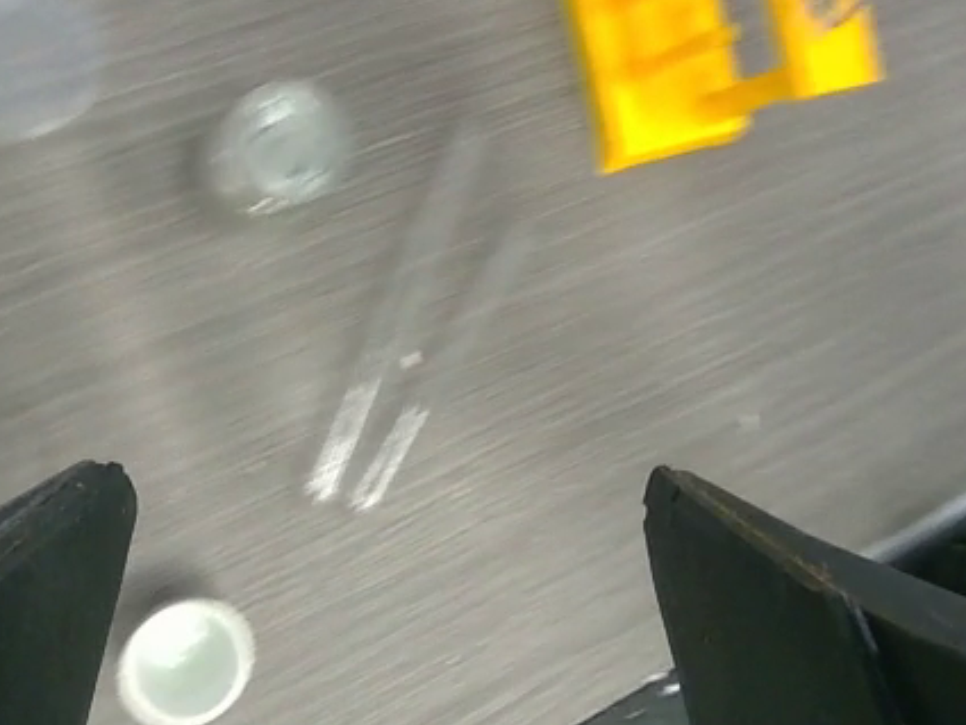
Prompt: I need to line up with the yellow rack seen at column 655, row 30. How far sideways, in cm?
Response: right: 12.1 centimeters

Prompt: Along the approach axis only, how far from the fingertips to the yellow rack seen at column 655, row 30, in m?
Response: 0.304 meters

